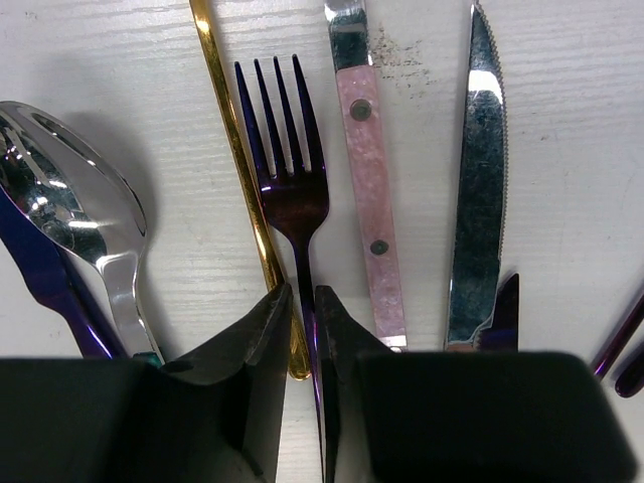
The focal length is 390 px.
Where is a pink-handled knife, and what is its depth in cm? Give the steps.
Pixel: (367, 162)
Endpoints: (353, 176), (387, 171)
Span in pixels = √((387 − 353)² + (176 − 171)²) = 34 px
Real span ≈ 1.2 cm
Depth = focal length × real span ÷ span in pixels = 390 × 1.2 ÷ 34 = 13.8 cm
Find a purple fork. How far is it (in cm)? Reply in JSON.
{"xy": [293, 181], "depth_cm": 13.1}
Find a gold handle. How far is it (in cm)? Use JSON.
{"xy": [236, 151], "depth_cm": 13.0}
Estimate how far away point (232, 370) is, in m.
0.07
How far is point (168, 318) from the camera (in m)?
0.16
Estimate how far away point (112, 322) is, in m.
0.16
